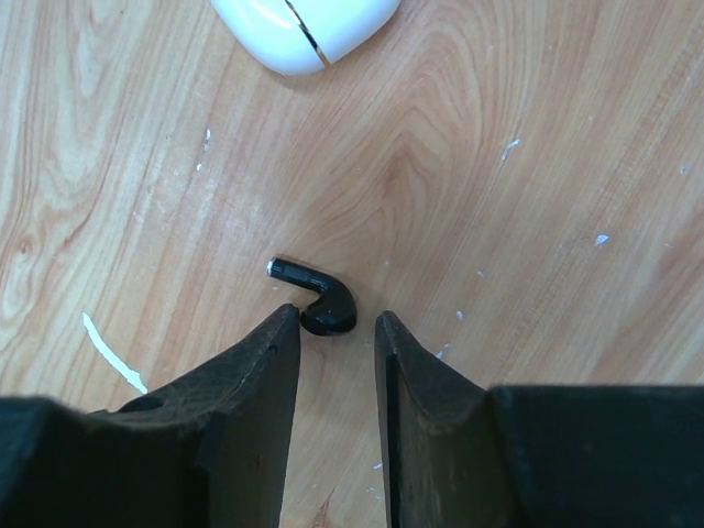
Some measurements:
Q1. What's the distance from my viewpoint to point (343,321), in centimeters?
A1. 14.8 centimeters

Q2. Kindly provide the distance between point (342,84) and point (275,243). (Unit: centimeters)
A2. 5.1 centimeters

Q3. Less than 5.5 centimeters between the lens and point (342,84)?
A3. no

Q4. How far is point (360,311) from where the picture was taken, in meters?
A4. 0.151 meters

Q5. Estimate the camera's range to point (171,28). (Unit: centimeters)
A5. 12.8 centimeters

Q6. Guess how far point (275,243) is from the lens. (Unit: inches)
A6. 5.7 inches

